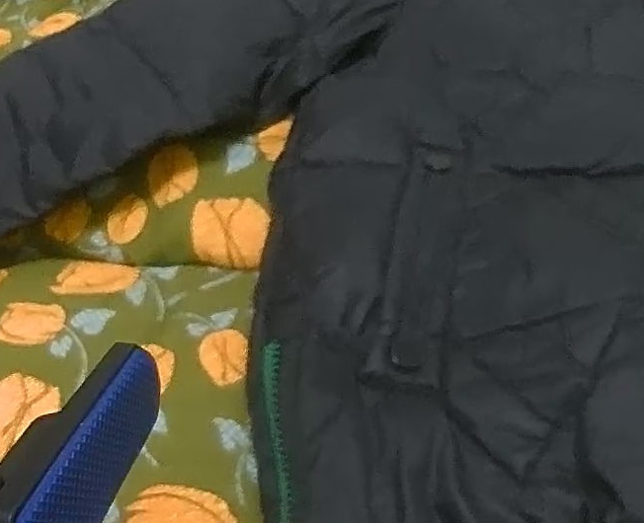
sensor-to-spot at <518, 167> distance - 30.2 cm
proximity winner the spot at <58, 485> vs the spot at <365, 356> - the spot at <58, 485>
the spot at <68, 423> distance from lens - 9.0 cm
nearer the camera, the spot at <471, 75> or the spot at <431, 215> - the spot at <431, 215>
